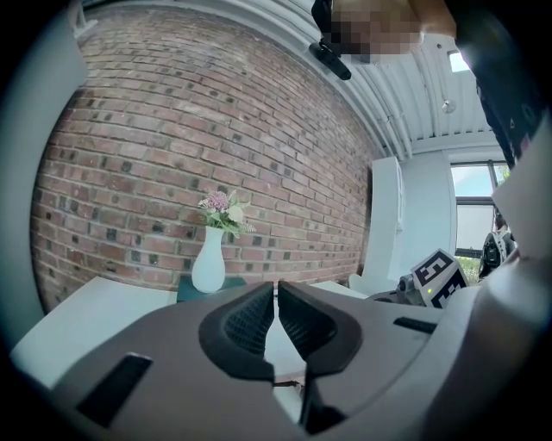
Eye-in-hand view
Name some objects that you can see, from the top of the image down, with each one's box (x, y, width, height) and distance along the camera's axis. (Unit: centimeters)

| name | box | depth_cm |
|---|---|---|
| white cabinet | [349, 157, 56, 138] | 98.8 |
| flower bouquet | [198, 190, 57, 48] | 34.5 |
| white vase | [191, 227, 34, 67] | 35.3 |
| dark green book | [177, 275, 70, 27] | 32.0 |

